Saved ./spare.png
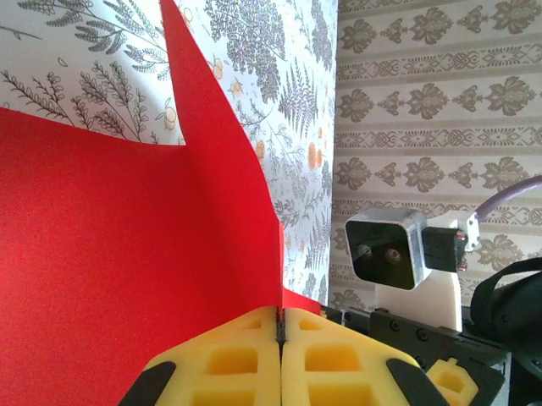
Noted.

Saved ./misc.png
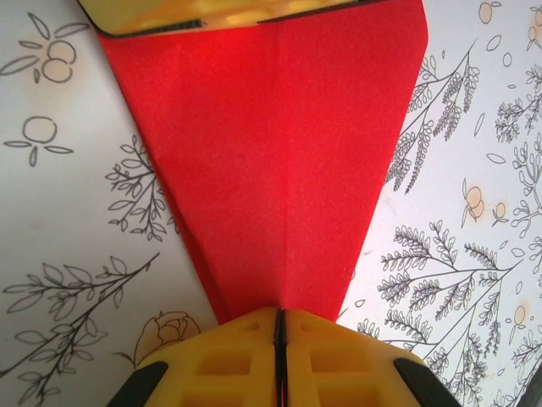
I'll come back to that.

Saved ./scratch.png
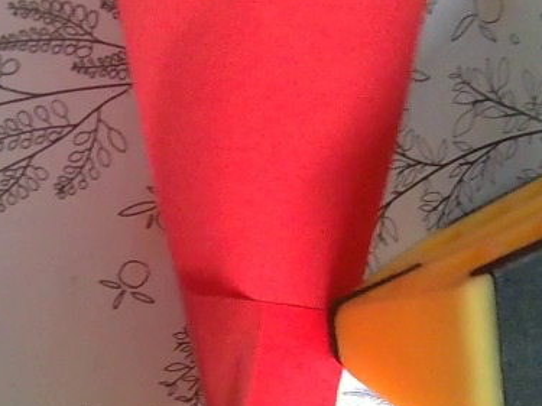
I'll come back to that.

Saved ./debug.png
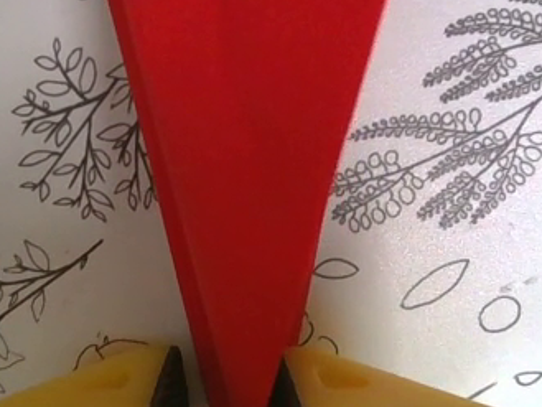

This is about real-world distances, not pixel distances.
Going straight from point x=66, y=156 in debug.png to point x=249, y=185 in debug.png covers 25 mm.
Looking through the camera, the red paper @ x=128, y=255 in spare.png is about 165 mm away.
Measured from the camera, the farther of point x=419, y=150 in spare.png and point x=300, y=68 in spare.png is point x=419, y=150 in spare.png.
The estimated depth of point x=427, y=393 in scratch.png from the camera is 102 mm.
